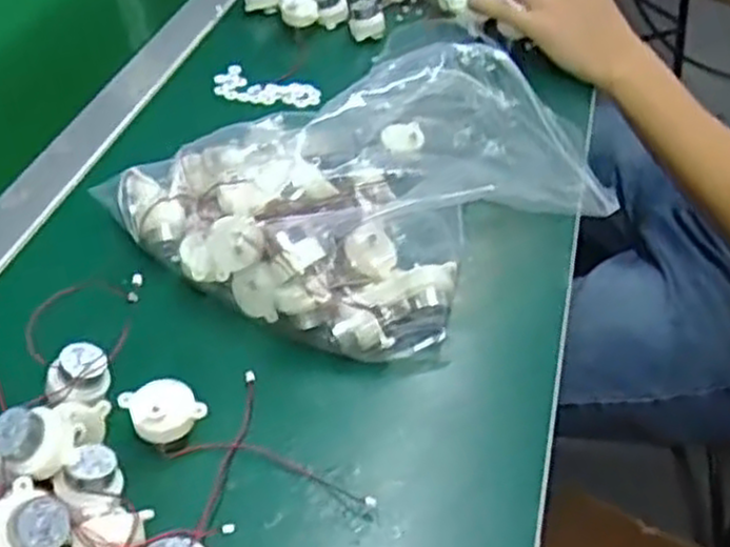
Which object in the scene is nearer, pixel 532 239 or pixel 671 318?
pixel 532 239

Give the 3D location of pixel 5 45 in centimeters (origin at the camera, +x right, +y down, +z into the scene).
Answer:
(-35.6, -22.6, 78.4)

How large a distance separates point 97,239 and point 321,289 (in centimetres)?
17.4

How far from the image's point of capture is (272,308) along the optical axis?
47.0 cm

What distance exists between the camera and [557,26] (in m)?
0.697

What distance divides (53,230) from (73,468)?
20.5 cm

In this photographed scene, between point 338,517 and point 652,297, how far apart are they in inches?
18.17

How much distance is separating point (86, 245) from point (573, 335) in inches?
17.76

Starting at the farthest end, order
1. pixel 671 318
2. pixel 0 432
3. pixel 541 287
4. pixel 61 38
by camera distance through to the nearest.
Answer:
pixel 61 38, pixel 671 318, pixel 541 287, pixel 0 432

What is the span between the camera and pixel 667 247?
854mm

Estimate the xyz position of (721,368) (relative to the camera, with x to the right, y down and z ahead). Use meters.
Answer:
(0.320, 0.086, 0.730)

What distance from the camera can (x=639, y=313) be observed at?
75.1cm

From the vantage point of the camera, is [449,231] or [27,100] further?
[27,100]

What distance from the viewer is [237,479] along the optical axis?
16.08 inches

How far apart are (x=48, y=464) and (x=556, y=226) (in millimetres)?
369

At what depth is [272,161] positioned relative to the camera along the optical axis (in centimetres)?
50.3

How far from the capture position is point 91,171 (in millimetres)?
559

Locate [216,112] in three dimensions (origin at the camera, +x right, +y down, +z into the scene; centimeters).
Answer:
(-11.8, -12.8, 63.4)

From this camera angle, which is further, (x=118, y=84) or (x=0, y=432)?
(x=118, y=84)

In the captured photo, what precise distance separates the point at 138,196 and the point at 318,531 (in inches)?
9.67

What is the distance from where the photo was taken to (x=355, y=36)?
732 mm

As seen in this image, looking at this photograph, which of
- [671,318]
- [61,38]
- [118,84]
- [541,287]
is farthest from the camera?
[61,38]

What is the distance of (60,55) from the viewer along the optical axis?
0.821m
